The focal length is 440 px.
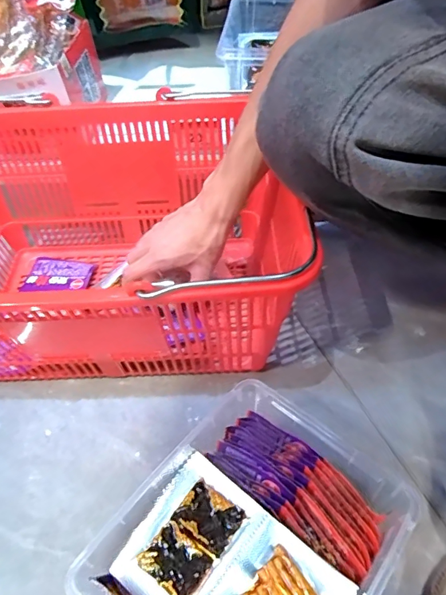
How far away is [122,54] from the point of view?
760mm

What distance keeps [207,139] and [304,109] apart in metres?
0.307

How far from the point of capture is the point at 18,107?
0.520 meters

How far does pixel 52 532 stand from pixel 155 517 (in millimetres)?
155

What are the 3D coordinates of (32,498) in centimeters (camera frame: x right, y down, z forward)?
(-18.4, 19.5, 42.8)

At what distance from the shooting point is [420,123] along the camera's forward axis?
0.260 m

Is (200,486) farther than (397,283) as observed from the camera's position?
No

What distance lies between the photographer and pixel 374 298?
570 millimetres

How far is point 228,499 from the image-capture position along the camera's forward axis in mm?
325

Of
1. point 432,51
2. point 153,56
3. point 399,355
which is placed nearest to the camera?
point 432,51

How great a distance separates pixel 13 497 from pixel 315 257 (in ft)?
1.205

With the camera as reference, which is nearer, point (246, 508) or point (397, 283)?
point (246, 508)

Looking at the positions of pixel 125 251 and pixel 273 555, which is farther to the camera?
pixel 125 251

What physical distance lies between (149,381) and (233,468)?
0.187m

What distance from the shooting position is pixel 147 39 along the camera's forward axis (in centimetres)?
76.0

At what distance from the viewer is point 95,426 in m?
0.472

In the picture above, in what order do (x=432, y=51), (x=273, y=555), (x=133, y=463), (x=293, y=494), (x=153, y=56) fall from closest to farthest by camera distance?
(x=432, y=51) < (x=273, y=555) < (x=293, y=494) < (x=133, y=463) < (x=153, y=56)

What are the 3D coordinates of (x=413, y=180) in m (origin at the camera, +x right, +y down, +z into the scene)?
(0.117, -0.072, 0.271)

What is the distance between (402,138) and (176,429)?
350mm

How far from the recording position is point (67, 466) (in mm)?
445

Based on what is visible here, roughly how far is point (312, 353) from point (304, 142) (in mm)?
301

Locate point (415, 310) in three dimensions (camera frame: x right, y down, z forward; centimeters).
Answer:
(24.6, 1.6, 56.3)

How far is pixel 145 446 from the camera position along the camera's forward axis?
0.459m
